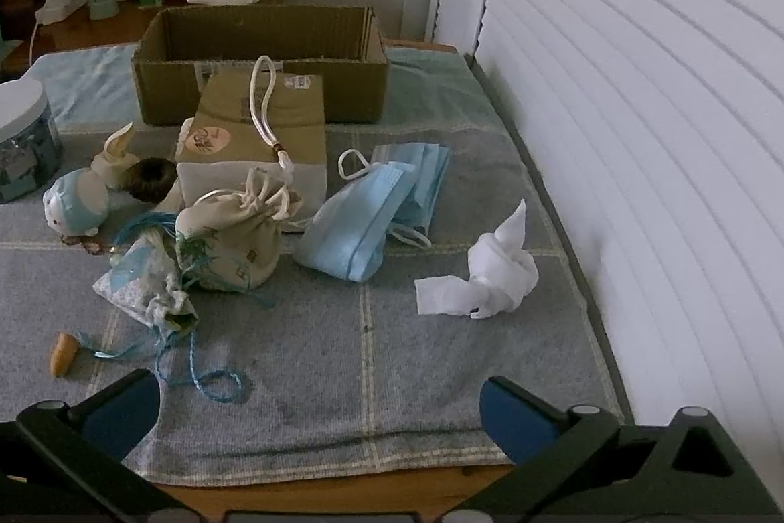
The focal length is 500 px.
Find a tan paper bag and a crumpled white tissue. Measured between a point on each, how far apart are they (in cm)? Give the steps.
Tan paper bag: at (258, 131), depth ≈ 31.8 cm
Crumpled white tissue: at (492, 278), depth ≈ 27.9 cm
Difference across the image ≈ 17.0 cm
Depth difference = 31.8 - 27.9 = 3.9 cm
Distance = √(difference across the image² + depth difference²) = √(17.0² + 3.9²) = 17.4 cm
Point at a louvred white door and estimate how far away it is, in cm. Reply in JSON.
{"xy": [673, 138], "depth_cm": 22.9}
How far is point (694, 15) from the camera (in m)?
0.192
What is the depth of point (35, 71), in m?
0.531
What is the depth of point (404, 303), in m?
0.303
